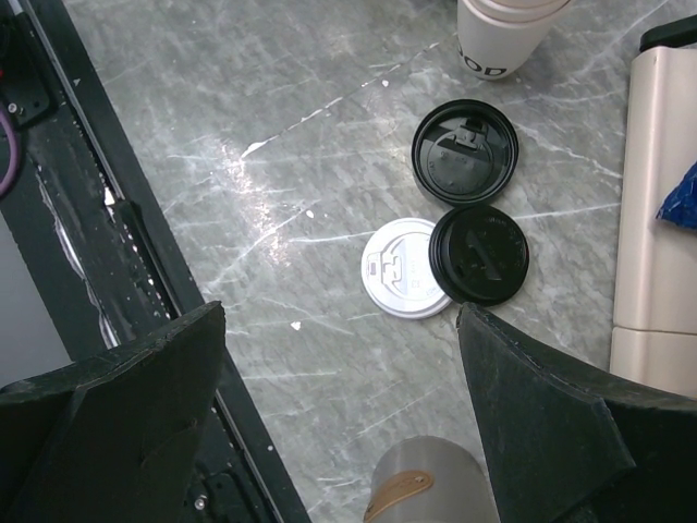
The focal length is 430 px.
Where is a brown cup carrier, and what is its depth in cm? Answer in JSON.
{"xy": [405, 484], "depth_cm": 30.8}
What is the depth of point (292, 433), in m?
0.41
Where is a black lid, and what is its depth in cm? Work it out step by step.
Location: (465, 142)
Edge pixels: (417, 128), (511, 175)
Span in pixels = sqrt((511 - 417)**2 + (175 - 128)**2) = 105 px
Physical span ~ 9.2 cm
Depth = focal length * physical span / span in pixels = 430 * 9.2 / 105 = 37.7 cm
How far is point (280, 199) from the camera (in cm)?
41.5
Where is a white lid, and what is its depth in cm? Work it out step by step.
Location: (400, 283)
Edge pixels: (391, 223), (412, 318)
Span in pixels = sqrt((412 - 391)**2 + (318 - 223)**2) = 97 px
Physical span ~ 8.6 cm
Depth = focal length * physical span / span in pixels = 430 * 8.6 / 97 = 38.1 cm
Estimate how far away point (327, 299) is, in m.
0.41
